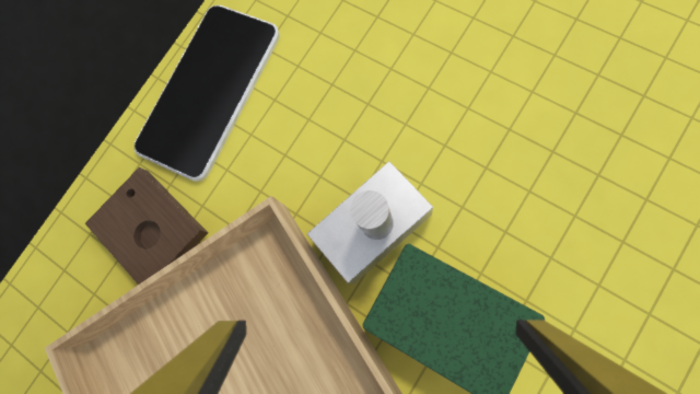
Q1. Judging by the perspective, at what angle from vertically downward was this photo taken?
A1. 15 degrees

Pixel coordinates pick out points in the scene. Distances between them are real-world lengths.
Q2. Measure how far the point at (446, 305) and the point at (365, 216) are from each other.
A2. 3.4 in

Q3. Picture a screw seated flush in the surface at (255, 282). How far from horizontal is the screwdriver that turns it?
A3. 90 degrees

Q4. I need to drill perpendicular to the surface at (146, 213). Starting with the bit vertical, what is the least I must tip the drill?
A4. 0 degrees

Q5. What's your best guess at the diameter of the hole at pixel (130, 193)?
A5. 0.3 in

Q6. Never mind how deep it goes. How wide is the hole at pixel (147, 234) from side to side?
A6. 0.9 in

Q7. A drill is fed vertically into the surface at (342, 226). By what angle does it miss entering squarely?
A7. 0 degrees

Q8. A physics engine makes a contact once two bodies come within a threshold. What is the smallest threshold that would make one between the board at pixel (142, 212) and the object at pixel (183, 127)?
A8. 0.3 in

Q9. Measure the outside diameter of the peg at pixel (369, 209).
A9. 0.9 in

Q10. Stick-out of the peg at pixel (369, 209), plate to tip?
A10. 2.1 in

